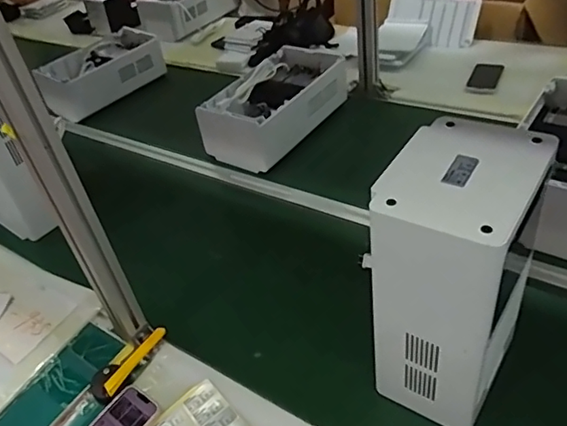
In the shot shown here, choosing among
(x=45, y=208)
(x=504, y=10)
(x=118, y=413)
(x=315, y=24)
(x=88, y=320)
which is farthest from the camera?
(x=315, y=24)

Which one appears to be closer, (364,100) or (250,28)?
(364,100)

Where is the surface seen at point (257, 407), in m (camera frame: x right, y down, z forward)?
(-0.038, 0.278, 0.748)

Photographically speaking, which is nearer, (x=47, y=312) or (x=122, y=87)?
(x=47, y=312)

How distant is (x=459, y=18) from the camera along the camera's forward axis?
1517mm

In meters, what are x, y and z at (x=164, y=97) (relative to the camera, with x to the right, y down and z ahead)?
(-0.386, -0.374, 1.674)

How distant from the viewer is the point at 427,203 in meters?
0.54

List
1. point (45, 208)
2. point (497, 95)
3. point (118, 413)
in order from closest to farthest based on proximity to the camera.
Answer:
point (118, 413) < point (45, 208) < point (497, 95)

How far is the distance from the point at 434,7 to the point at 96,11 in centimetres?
123.7

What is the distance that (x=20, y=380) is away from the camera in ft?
2.76

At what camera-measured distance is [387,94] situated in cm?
137.2

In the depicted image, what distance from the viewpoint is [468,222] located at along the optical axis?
51.4 cm

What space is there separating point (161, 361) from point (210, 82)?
1.12 metres

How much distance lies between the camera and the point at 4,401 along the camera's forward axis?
2.671ft

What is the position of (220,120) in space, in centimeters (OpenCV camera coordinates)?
(-14.8, -21.5, 121.3)

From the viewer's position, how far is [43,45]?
2014mm

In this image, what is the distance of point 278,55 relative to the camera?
138.0 centimetres

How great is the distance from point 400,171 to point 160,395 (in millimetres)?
493

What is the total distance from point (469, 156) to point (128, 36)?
1.38m

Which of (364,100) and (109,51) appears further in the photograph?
(109,51)

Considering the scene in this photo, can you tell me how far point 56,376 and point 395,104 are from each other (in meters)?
1.00

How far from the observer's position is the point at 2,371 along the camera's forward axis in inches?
33.64

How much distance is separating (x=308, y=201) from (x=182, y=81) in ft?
2.54
